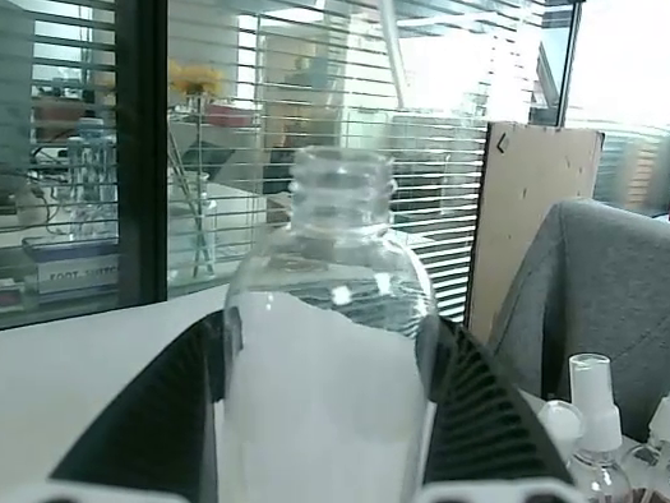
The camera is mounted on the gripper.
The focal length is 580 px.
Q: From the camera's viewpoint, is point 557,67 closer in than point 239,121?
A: no
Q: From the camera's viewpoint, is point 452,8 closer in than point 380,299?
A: no
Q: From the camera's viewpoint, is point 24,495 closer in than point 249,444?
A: yes
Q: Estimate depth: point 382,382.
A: roughly 12.0 cm
